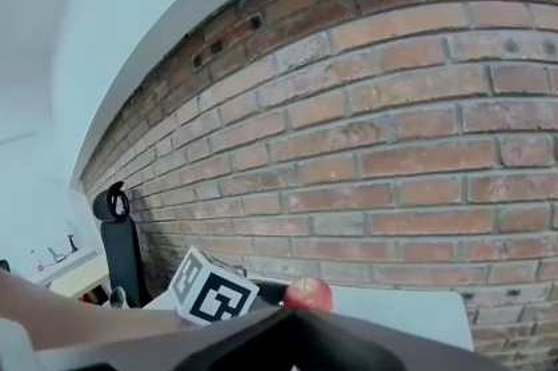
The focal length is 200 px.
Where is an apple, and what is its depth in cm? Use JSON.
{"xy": [306, 294], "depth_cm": 29.3}
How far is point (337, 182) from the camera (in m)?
0.381
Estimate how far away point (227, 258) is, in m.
0.606
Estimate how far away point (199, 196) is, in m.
0.561
